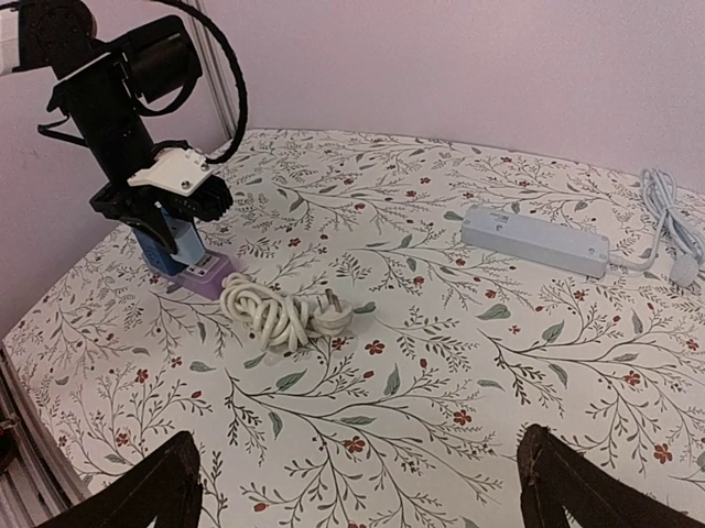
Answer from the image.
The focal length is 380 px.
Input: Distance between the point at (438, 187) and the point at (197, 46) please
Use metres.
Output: Best guess: 0.633 m.
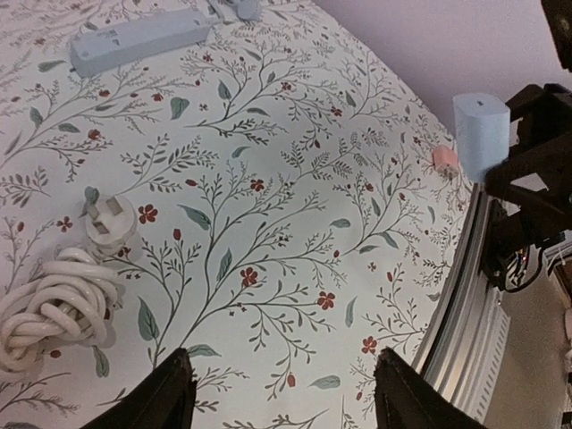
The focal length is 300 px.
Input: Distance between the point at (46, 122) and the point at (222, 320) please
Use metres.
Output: Best guess: 0.236 m.
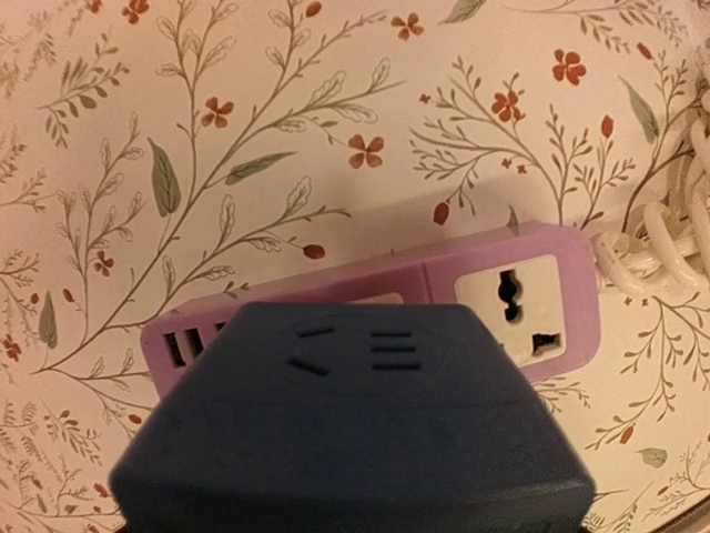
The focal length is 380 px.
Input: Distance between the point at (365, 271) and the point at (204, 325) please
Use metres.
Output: Best guess: 0.052 m.
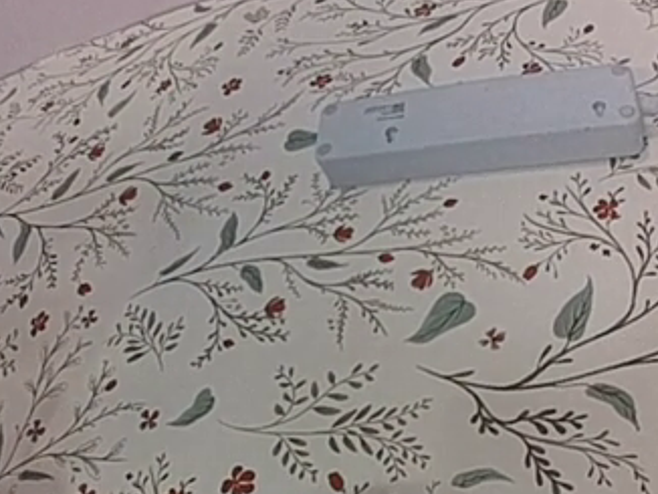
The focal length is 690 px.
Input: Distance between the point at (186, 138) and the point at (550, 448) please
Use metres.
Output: Best guess: 0.323 m.
